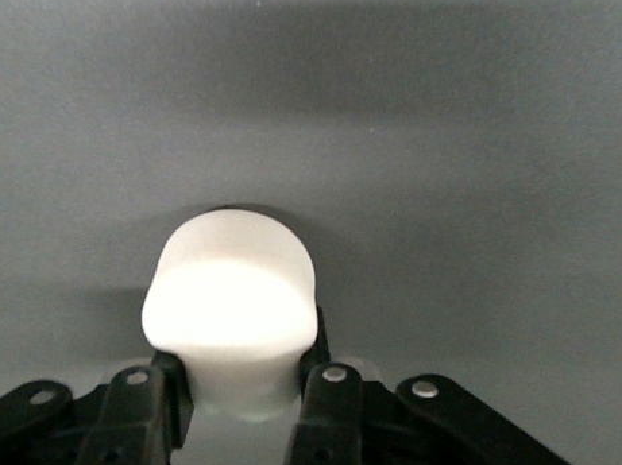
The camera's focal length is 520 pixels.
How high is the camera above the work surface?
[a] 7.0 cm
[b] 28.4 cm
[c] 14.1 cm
c
